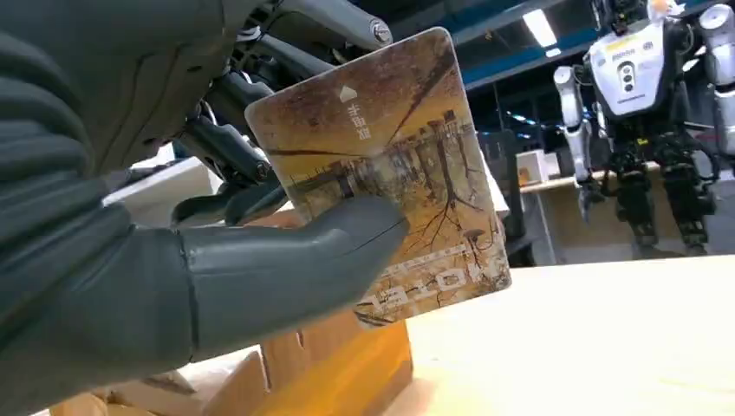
whether point x=585, y=94 is farther from the viewer than point x=681, y=77
Reply YES or NO.
Answer: YES
Checking: how far is point x=585, y=94 from point x=681, y=77?
Answer: 42 cm
